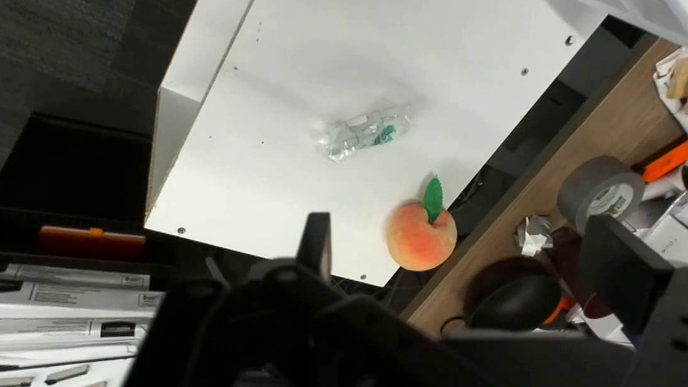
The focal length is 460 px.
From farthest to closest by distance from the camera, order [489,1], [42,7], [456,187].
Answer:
[42,7], [456,187], [489,1]

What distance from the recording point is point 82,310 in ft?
2.530

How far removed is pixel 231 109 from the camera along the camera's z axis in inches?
15.69

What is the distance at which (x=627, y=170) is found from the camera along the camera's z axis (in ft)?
2.024

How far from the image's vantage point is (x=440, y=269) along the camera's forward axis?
0.750 m

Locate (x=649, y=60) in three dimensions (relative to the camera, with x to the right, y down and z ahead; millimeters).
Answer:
(378, -164, 560)

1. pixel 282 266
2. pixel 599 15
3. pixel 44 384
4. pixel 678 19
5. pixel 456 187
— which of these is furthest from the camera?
pixel 44 384

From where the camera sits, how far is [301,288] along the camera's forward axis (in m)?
0.109

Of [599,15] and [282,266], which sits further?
[599,15]

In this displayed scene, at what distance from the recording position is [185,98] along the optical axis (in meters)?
0.688

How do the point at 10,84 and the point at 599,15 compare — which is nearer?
the point at 599,15

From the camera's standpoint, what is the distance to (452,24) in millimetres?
401

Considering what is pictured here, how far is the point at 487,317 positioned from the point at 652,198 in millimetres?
311

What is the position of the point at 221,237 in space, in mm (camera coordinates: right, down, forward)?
(-124, 45, 476)

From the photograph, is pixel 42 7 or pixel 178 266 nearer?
pixel 178 266

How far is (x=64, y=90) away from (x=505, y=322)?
3.615 feet

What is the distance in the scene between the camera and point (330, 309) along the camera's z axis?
94 millimetres

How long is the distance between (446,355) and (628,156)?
0.702 metres

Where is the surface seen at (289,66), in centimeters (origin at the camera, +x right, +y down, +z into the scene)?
(-4.4, -10.5, 38.9)

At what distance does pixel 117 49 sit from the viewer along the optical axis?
3.648 ft

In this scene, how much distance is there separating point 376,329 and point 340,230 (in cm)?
42.5

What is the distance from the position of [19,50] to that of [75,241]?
0.472 m
